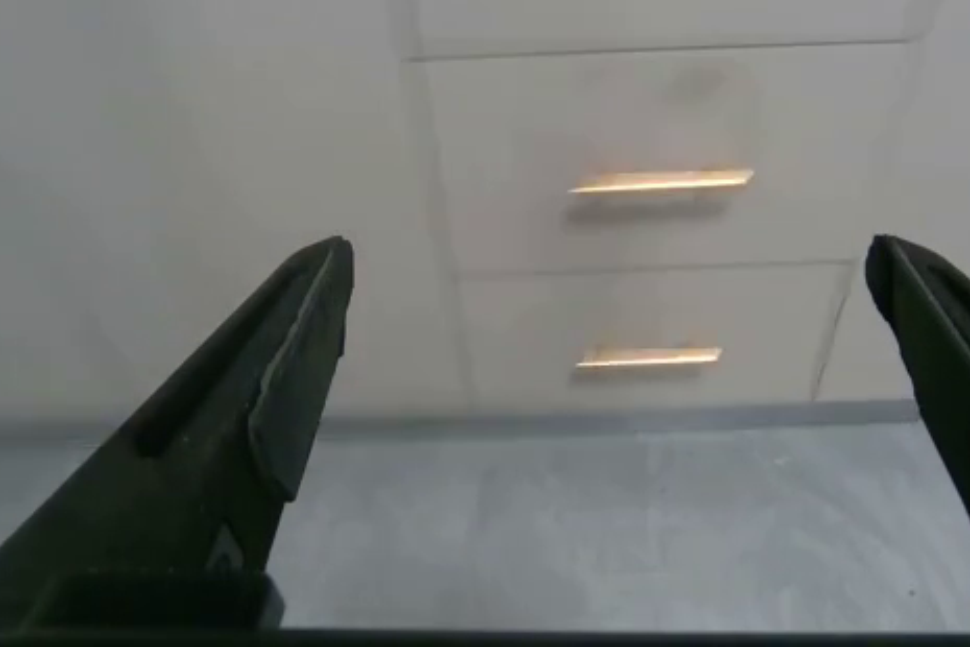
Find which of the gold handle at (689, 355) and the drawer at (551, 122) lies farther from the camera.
gold handle
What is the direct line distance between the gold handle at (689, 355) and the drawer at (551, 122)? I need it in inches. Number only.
13.9
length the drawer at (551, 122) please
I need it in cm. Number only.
40.9
